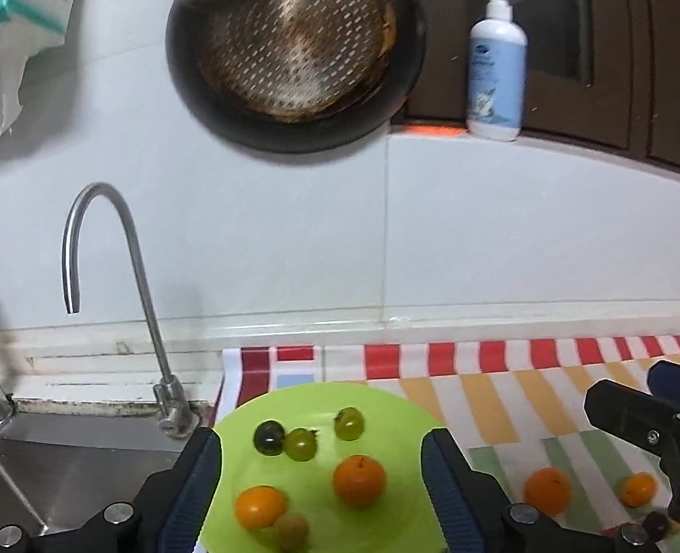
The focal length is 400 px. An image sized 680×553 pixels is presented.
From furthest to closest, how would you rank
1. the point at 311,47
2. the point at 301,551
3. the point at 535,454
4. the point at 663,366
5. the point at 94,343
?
1. the point at 94,343
2. the point at 535,454
3. the point at 311,47
4. the point at 301,551
5. the point at 663,366

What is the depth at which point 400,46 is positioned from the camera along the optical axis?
0.299 meters

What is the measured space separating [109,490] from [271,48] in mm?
414

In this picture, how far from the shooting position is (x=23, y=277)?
38.4cm

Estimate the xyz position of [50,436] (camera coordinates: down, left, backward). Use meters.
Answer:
(0.169, 0.328, -0.340)

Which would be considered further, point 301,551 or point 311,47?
point 311,47

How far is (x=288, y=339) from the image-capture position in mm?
430

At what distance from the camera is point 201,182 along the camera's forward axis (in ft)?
1.212

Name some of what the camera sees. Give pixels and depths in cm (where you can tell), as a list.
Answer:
- soap bottle [497, 65]: 34.7 cm
- white tiled wall [293, 229]: 39.9 cm
- small dark fruit [656, 521]
- hanging pan [293, 46]: 28.7 cm
- brownish fruit [291, 531]: 22.8 cm

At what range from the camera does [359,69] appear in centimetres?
30.0

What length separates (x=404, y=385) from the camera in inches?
16.14

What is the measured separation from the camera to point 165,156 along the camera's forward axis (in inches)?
13.94

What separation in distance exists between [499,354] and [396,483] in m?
0.225

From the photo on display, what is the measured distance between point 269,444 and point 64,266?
8.36 inches

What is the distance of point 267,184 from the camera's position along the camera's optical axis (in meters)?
0.377

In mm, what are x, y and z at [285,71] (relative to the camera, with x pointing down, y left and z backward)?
(-169, 42, -297)

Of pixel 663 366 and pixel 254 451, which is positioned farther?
pixel 254 451

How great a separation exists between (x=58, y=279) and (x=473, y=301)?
0.491m
